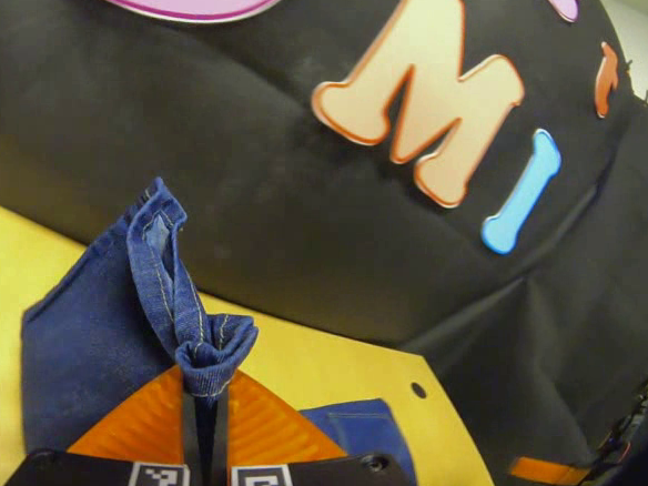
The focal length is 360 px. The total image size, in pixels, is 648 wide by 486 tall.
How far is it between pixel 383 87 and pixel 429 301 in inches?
19.26

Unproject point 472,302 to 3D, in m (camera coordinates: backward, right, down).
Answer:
(-0.793, 0.363, 0.159)

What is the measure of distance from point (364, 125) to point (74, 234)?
40.7 centimetres

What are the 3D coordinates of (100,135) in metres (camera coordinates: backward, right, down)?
(-0.316, -0.240, -0.136)

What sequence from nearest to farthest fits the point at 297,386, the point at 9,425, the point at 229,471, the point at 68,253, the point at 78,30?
1. the point at 229,471
2. the point at 9,425
3. the point at 78,30
4. the point at 68,253
5. the point at 297,386

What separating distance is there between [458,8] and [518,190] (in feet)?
1.318

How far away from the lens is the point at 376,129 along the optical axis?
1.393 feet

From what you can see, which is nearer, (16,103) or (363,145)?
(16,103)

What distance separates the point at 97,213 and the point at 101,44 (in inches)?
9.29

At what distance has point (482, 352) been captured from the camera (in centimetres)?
79.5

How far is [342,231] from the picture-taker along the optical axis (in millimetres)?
513

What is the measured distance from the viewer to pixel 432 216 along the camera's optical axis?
56.2 centimetres

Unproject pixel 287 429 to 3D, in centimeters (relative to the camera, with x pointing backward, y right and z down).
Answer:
(-9.5, -0.6, 6.5)

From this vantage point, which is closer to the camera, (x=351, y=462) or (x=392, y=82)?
(x=351, y=462)

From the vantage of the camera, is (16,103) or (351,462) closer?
(351,462)

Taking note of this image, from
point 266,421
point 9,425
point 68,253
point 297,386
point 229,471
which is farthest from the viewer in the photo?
point 297,386

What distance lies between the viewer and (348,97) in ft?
1.263

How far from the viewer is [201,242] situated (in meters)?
0.447

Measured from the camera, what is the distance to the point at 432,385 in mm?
781

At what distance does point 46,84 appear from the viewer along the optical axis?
0.836 ft

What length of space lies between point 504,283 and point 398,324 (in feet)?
1.028

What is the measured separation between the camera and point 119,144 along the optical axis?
33.1 centimetres

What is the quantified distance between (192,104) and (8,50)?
23.2cm
